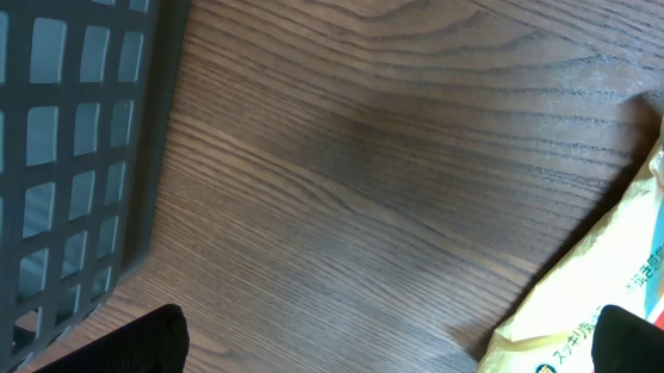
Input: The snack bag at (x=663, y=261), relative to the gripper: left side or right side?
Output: Right
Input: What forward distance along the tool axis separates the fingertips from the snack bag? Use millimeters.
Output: 81 mm
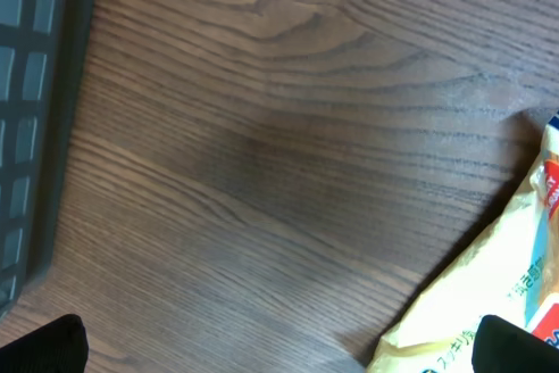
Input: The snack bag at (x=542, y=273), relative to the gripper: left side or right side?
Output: Right
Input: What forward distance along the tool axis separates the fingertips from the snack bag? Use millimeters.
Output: 80 mm
